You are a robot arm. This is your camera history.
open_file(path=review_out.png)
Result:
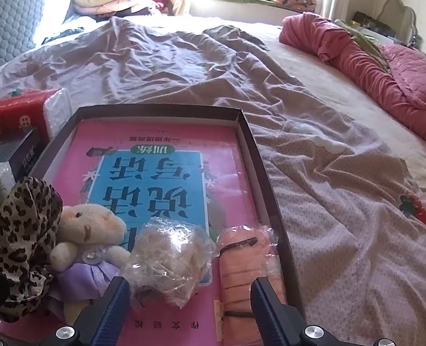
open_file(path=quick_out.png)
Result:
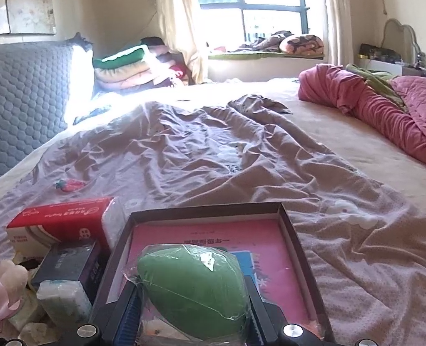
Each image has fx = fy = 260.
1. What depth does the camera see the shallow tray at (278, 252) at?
approximately 310 mm
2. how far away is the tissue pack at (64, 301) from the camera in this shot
approximately 191 mm
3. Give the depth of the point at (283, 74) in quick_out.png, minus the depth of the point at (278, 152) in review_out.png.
2505 mm
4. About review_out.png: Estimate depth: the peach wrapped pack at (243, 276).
approximately 164 mm
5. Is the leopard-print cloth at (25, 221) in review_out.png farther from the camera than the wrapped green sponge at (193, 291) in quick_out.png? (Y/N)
Y
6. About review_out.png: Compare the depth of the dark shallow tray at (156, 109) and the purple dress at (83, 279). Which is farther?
the dark shallow tray
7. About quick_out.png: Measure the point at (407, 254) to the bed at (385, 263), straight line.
approximately 41 mm
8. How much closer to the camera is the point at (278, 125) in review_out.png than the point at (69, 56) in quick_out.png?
1027 mm
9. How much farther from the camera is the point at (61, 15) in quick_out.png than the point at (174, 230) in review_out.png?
1407 mm
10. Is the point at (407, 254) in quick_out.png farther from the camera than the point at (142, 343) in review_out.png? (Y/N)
Y
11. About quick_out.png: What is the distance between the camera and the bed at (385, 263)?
approximately 268 mm
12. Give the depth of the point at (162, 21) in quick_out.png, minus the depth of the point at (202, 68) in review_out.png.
1794 mm
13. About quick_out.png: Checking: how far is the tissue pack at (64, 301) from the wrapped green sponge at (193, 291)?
approximately 182 mm
